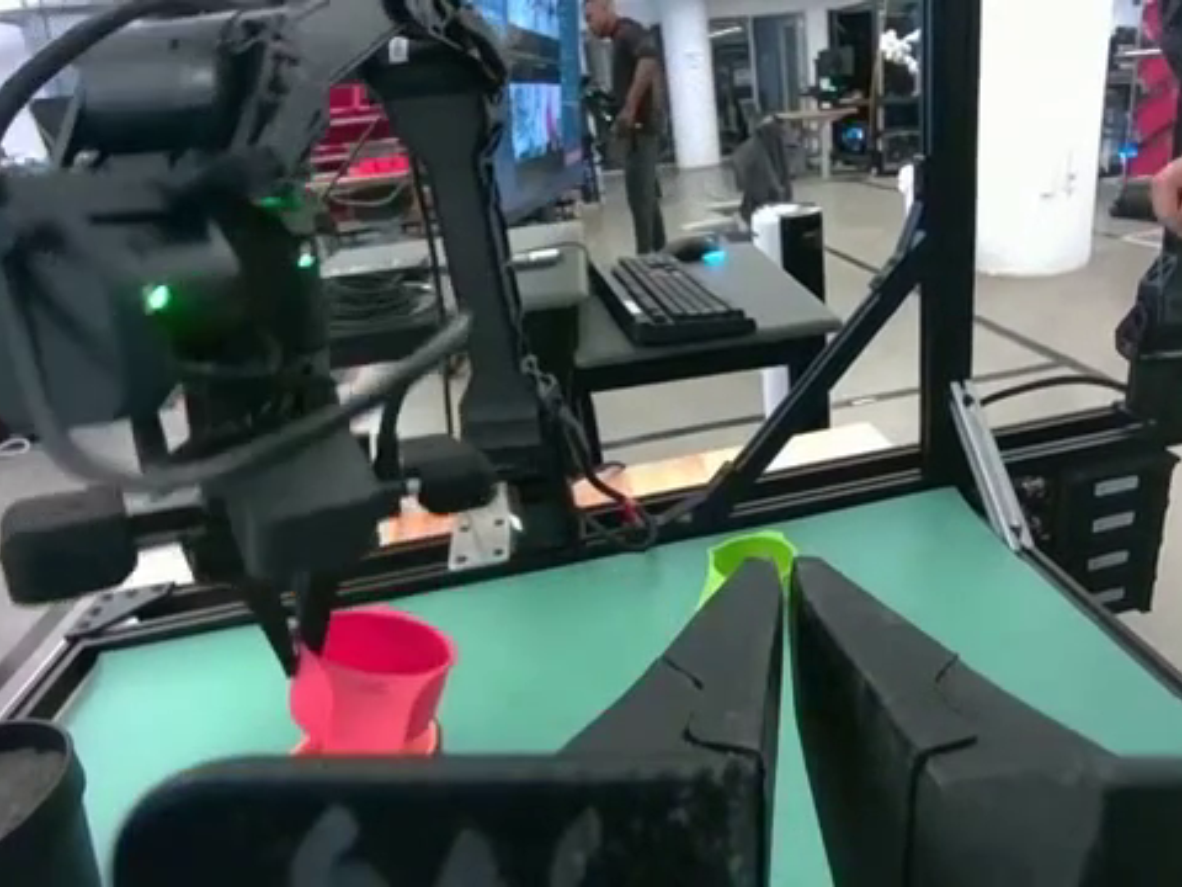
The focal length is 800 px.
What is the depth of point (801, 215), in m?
1.85
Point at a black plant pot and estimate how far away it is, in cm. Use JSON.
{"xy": [1, 777], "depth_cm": 39.3}
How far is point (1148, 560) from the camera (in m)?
0.81
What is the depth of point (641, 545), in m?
0.68
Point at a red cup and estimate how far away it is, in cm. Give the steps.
Position in the image: (363, 688)
Edge pixels: (291, 681), (444, 681)
Span in the image = 444 - 291 = 153 px
Physical span ≈ 7.0 cm
Distance from the camera = focal length * physical span / span in the image = 800 * 7.0 / 153 = 36.6 cm
